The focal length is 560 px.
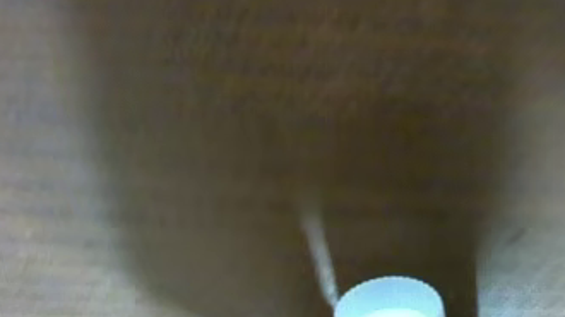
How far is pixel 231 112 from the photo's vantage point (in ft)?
0.27

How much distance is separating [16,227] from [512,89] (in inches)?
2.99

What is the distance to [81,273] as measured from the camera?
0.09 meters

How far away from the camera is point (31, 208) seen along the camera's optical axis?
0.09m

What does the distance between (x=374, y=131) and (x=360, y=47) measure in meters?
0.01

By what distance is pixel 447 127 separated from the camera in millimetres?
78

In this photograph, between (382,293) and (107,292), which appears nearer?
(382,293)

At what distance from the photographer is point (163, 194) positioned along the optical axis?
8.6cm

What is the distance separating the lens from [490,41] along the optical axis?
74 mm

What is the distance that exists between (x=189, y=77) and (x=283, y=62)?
0.01m

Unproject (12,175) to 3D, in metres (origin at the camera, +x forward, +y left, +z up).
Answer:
(0.088, 0.038, -0.003)

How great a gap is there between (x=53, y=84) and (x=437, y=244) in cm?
5.9

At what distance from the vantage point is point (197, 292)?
92 millimetres

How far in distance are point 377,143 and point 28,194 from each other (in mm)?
51

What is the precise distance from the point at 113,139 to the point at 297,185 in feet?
0.09

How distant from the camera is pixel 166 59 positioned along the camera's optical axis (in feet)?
0.26

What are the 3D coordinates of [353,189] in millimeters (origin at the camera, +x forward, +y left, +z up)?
(83, -11, -5)

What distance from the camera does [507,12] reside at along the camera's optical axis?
0.237 ft

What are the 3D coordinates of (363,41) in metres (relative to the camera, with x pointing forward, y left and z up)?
(0.076, -0.011, 0.016)
